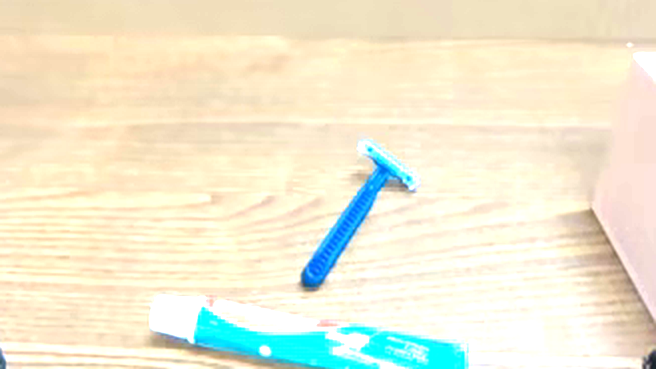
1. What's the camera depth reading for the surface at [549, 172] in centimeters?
42.6 cm.
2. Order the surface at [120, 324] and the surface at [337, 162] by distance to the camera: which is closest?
The surface at [120, 324] is in front.
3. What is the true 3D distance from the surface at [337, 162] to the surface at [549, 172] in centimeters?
They're about 13.9 cm apart.
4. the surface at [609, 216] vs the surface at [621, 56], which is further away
The surface at [621, 56], it's more distant.
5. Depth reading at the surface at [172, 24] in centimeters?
That's 60.5 cm.
